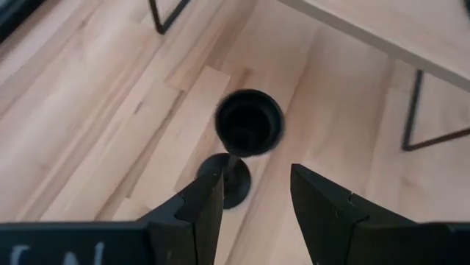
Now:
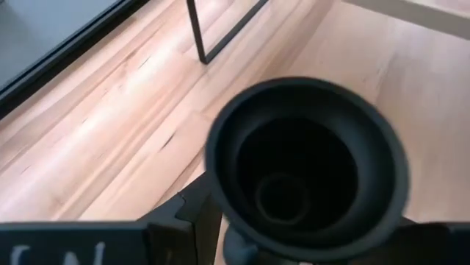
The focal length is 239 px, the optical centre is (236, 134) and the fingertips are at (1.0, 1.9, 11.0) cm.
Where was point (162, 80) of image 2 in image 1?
[123, 50]
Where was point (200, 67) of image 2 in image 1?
[157, 36]
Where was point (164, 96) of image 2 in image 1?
[127, 65]
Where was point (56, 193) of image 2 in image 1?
[42, 162]
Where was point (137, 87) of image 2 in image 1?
[99, 56]
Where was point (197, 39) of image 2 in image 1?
[151, 6]
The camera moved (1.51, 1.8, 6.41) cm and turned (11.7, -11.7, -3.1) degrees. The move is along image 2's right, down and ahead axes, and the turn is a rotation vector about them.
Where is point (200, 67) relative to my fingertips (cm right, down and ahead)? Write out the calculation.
In image 1: (157, 36)
Lens distortion: small
Without the rotation = (157, 36) rotated by (-11.7, 11.7, 3.1) degrees = (215, 90)
Shift in y = 90 − 67 = 23 px
Pixels from centre = 90 − 134 = -44 px
Depth = (focal length × move down − pixels from centre × move ahead) / shift = (239 × 1.8 − (-44) × 6.41) / 23 = (430.2 − (-282.04)) / 23 = 712.24 / 23 = 31.0 cm
Right of the camera ≈ -4.8 cm
Down from the camera ≈ -8.8 cm
Offset = (right, down, depth) − fingertips = (-4.8, -8.8, 31.0) − (1.0, 1.9, 11.0) = (-5.8, -10.7, 20.0) cm
If I closed now, would that point be between the fingertips? no
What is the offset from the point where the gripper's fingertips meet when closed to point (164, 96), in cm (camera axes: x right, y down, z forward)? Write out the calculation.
In image 1: (127, 65)
Lens distortion: small
Without the rotation = (127, 65) rotated by (-11.7, 11.7, 3.1) degrees = (187, 115)
Shift in x = 187 − 164 = 23 px
Pixels from centre = 187 − 236 = -49 px
Depth = (focal length × move right − pixels from centre × move ahead) / shift = (239 × 1.51 − (-49) × 6.41) / 23 = (360.89 − (-314.09)) / 23 = 674.98 / 23 = 29.3 cm
Right of the camera ≈ -9.0 cm
Down from the camera ≈ -4.7 cm
Offset = (right, down, depth) − fingertips = (-9.0, -4.7, 29.3) − (1.0, 1.9, 11.0) = (-10.0, -6.6, 18.3) cm
If I closed now, would that point be between the fingertips? no
